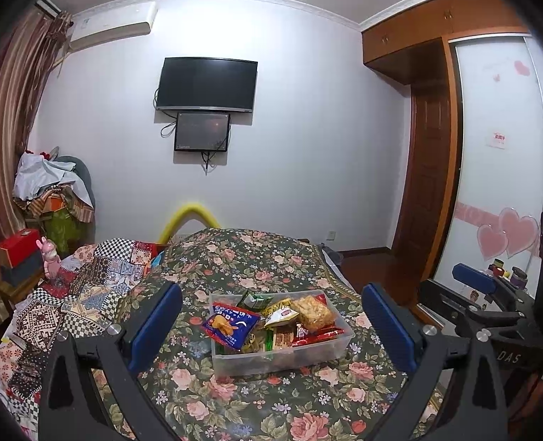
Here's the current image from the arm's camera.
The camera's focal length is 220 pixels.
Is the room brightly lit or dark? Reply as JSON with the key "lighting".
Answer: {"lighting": "brightly lit"}
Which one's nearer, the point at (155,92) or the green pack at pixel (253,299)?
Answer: The green pack at pixel (253,299), it seems.
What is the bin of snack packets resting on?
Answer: The bin of snack packets is resting on a floral cloth.
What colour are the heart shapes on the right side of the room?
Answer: The heart shapes are pink.
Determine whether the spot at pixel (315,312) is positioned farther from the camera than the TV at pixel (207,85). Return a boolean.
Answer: False
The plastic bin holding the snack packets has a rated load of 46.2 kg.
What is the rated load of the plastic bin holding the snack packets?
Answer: 46.2 kg
